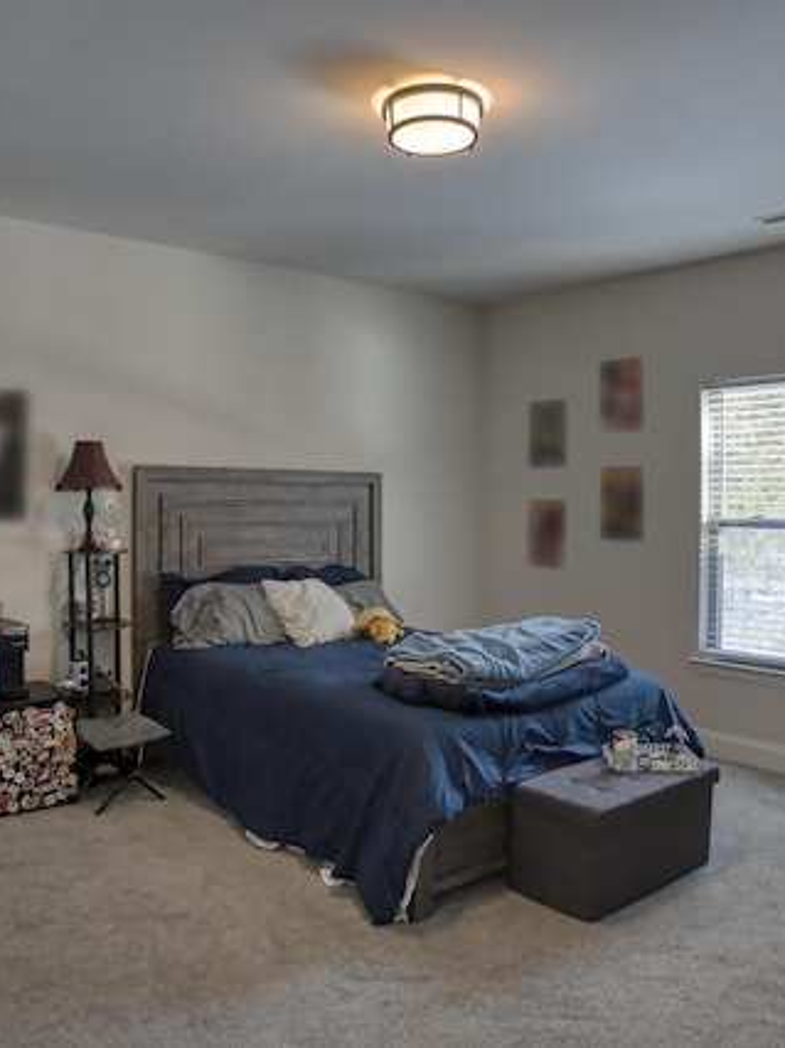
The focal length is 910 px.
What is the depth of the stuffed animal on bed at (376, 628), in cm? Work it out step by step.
Edge pixels: (354, 628), (404, 628)
Real size: about 24.9 cm
Apparent size = 404 - 354 = 50 px
Depth = focal length * real size / apparent size = 910 * 24.9 / 50 = 453.2 cm
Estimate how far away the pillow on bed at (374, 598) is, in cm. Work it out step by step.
Edge pixels: (336, 587), (404, 621)
Real size: about 40.5 cm
Apparent size = sqrt((404 - 336)^2 + (621 - 587)^2) = 76 px
Depth = focal length * real size / apparent size = 910 * 40.5 / 76 = 484.9 cm
